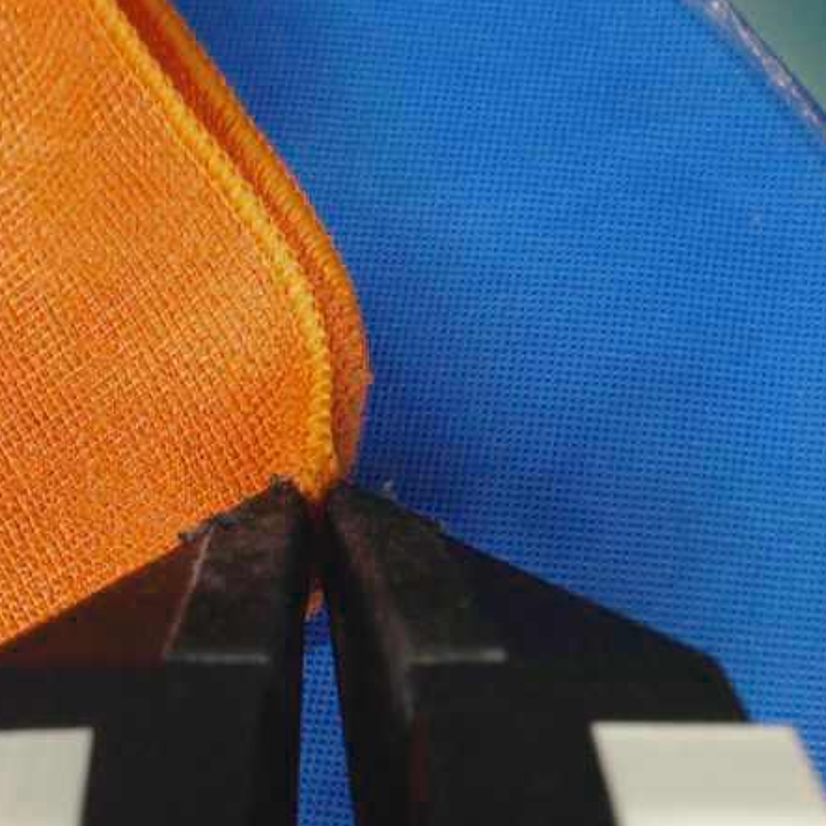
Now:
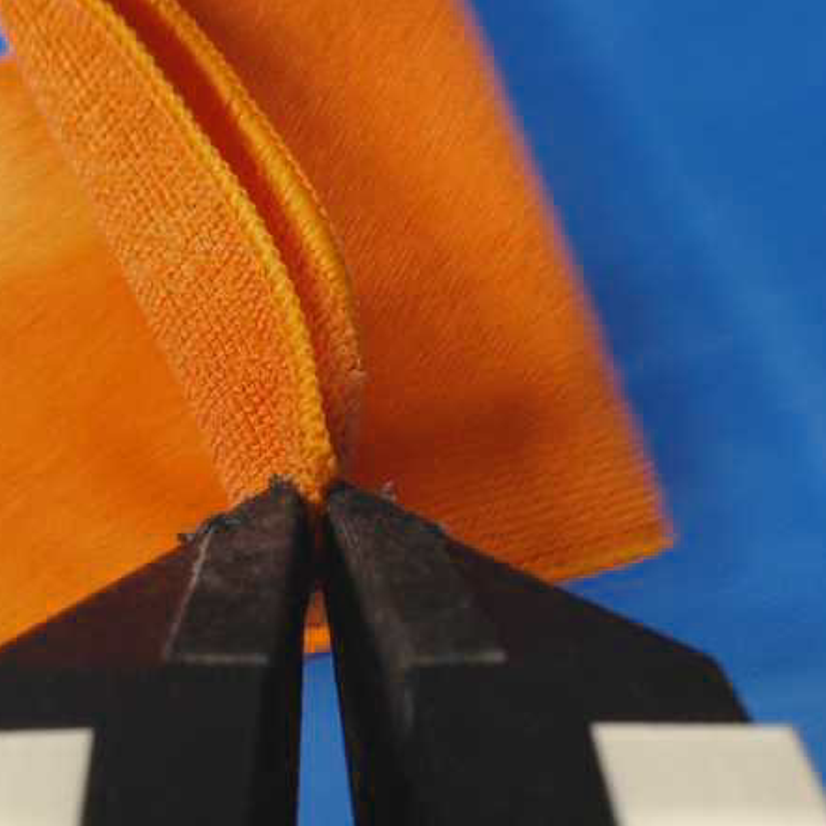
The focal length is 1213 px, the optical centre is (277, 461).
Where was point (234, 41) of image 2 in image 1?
out of view
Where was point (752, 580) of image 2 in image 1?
out of view
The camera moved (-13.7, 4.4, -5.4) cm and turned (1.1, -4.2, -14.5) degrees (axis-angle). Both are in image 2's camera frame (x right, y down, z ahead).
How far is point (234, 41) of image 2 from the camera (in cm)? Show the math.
In image 1: out of view, so can't triangulate
Depth ≈ 24.7 cm
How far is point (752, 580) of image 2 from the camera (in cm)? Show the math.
In image 1: out of view, so can't triangulate
Depth ≈ 23.0 cm
